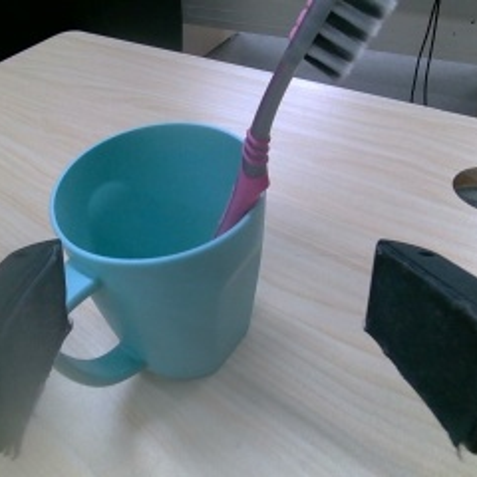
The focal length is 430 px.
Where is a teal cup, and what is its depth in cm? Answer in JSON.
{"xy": [167, 279], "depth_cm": 14.9}
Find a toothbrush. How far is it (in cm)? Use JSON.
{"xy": [336, 24], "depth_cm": 10.6}
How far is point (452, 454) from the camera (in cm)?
18.0
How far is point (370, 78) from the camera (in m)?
1.472
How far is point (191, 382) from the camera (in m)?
0.216
